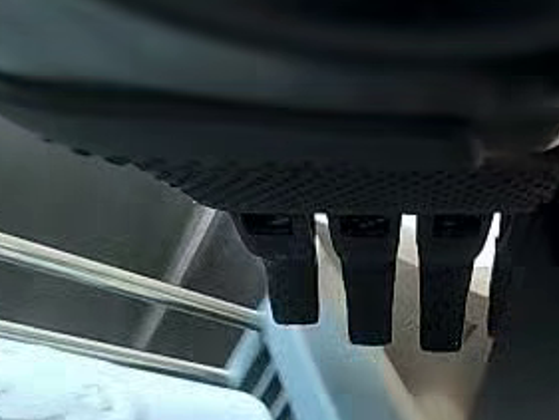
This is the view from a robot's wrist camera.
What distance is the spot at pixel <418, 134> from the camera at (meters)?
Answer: The depth is 0.058m.
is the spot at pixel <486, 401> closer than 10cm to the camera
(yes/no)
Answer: yes
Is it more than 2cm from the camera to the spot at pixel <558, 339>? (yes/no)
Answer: yes
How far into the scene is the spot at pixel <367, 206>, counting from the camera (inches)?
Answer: About 3.6in from the camera.
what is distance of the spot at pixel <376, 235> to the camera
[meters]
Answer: 0.137m, roughly.
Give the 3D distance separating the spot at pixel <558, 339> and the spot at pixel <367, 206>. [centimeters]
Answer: They're about 4.3cm apart.
